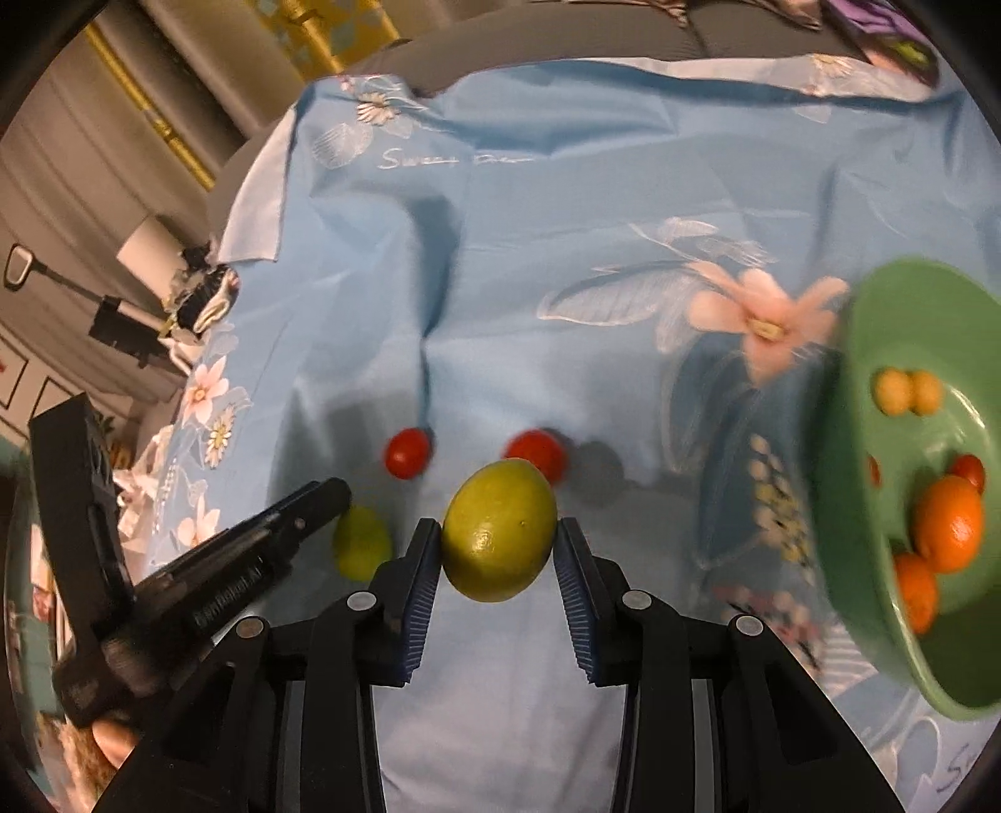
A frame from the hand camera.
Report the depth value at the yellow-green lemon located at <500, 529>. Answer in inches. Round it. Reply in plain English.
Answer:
Looking through the camera, the yellow-green lemon located at <500, 529> is about 4 in away.
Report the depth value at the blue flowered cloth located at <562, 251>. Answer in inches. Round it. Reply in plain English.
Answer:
Looking through the camera, the blue flowered cloth located at <562, 251> is about 10 in away.
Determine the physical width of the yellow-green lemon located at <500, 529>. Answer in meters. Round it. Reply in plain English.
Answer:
The yellow-green lemon located at <500, 529> measures 0.04 m across.
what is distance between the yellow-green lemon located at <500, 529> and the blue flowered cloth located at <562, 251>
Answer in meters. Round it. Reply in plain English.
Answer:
A string stretched from the yellow-green lemon located at <500, 529> to the blue flowered cloth located at <562, 251> would measure 0.22 m.
